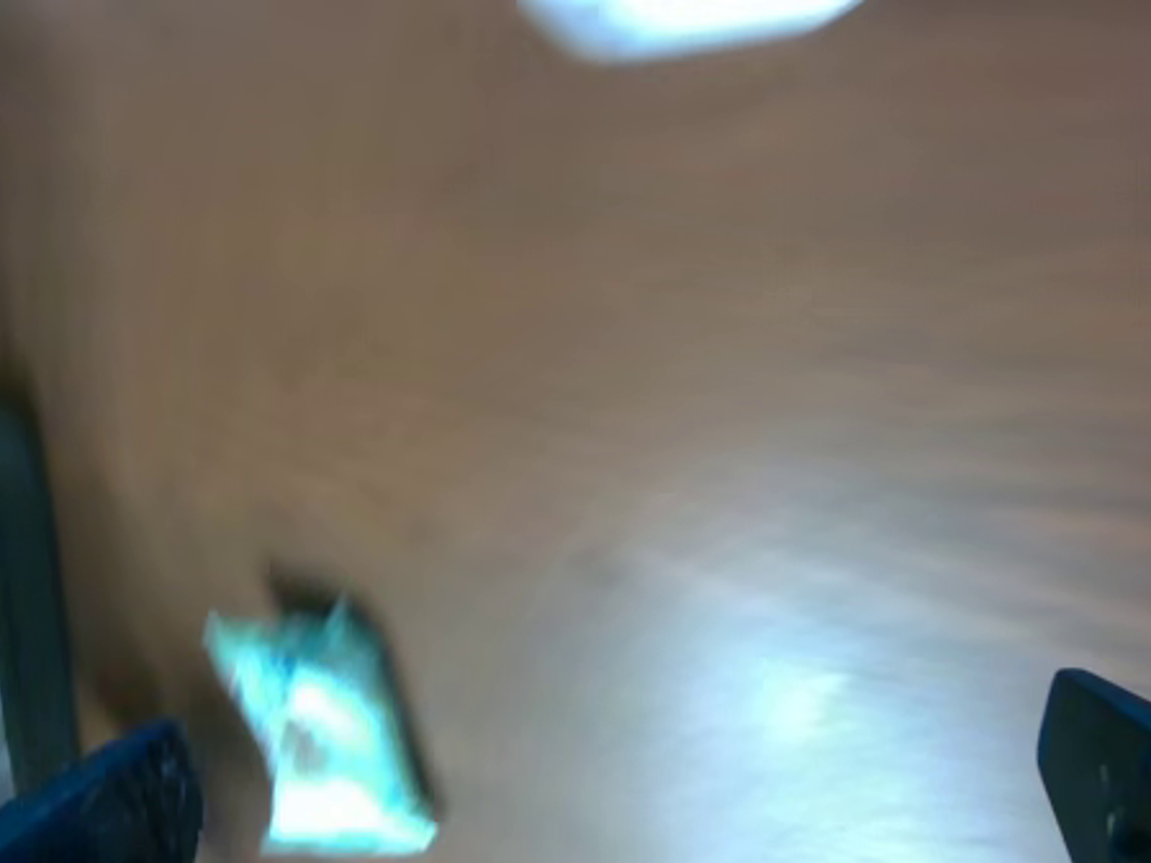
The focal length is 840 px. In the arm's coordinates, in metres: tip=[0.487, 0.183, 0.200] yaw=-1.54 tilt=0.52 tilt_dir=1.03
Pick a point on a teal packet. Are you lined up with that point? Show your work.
Teal packet: at (304, 663)
Going straight down, the gripper lands at: (863, 476)
Offset right in the image ~ -0.238 m
Offset up in the image ~ -0.104 m
Image right, in the arm's axes = (cos(yaw), sin(yaw)) = (cos(-1.54), sin(-1.54)) = (0.031, -1.000)
Image up, in the arm's axes = (-sin(yaw), cos(yaw)) = (1.000, 0.031)
Move = offset right * image right + offset up * image up = -0.238 * (0.031, -1.000) + (-0.104) * (1.000, 0.031) = (-0.111, 0.235) m
Target = tip + move = (0.487, 0.183) + (-0.111, 0.235) = (0.376, 0.418) m
Length of the move = sqrt((-0.111)**2 + 0.235**2) = 0.260 m
Lined up (within 0.02 m)? 0.260 >= 0.02, so no
